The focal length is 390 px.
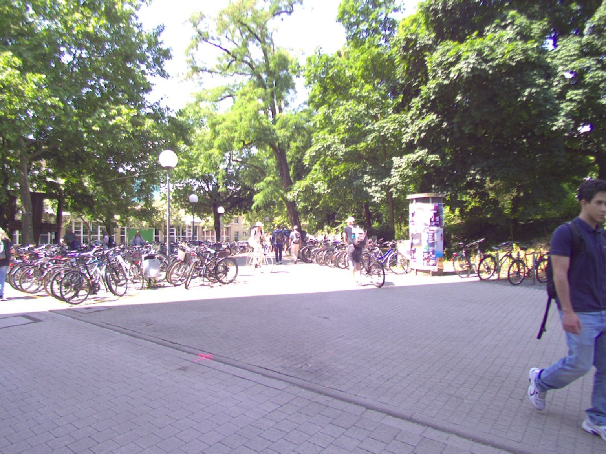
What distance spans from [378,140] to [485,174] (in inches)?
237

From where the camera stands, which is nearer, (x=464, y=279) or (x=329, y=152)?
(x=464, y=279)

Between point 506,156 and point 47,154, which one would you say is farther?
point 47,154

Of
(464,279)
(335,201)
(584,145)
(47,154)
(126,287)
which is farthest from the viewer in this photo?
(47,154)

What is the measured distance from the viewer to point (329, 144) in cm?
1499

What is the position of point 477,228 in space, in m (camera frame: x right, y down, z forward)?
(7.81, 0.10, 18.43)

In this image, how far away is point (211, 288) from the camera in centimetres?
951

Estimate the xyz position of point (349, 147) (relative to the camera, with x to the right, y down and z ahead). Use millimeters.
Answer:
(1776, -2989, 15348)

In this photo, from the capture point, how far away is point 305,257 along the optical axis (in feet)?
67.7

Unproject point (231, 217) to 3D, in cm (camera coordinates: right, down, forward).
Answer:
(-941, -126, 5029)

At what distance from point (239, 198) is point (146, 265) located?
32233 millimetres

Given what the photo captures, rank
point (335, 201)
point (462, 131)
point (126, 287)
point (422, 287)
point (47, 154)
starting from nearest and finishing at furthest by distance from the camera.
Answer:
point (126, 287) < point (422, 287) < point (462, 131) < point (335, 201) < point (47, 154)

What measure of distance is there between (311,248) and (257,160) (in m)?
23.4

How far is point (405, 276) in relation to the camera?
11.9m

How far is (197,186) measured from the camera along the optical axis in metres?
41.5

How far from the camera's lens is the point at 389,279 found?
11.2m

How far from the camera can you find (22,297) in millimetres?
8489

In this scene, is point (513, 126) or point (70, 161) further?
point (70, 161)

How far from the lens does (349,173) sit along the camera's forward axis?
54.8 feet

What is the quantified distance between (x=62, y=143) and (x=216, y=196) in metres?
22.3

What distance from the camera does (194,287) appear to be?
9712 millimetres

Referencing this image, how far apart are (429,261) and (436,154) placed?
4157 millimetres

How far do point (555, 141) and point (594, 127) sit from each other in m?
1.09
